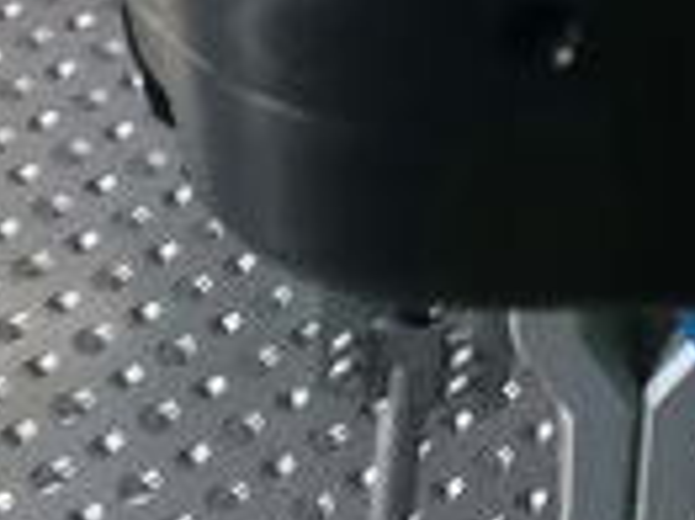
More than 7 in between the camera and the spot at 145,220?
Yes
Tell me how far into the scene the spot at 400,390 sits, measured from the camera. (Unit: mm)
The depth is 260 mm.
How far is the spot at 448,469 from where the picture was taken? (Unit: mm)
That's 377 mm.
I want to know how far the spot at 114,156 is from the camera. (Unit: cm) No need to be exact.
About 44 cm from the camera.
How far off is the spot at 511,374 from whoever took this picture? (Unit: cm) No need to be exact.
Its depth is about 40 cm.
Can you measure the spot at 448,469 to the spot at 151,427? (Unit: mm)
~71 mm
